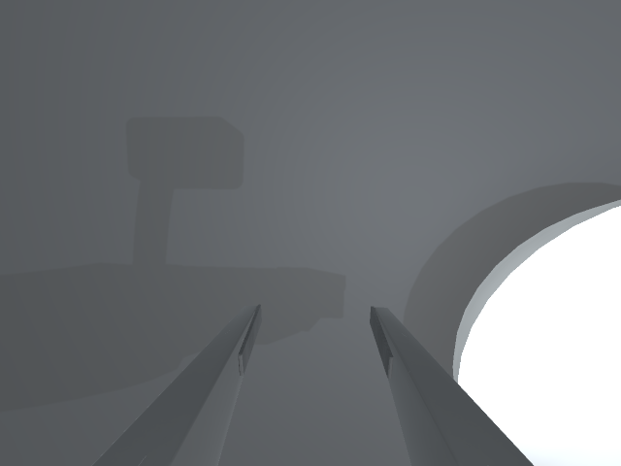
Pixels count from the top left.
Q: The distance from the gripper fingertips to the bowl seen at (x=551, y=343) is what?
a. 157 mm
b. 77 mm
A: a.
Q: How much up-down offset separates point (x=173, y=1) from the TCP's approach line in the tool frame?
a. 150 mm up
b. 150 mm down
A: a.
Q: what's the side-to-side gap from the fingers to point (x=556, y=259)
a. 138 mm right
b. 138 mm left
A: a.
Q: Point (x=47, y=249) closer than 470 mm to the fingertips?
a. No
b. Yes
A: b.
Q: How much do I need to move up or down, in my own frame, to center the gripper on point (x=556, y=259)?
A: 15 mm up.
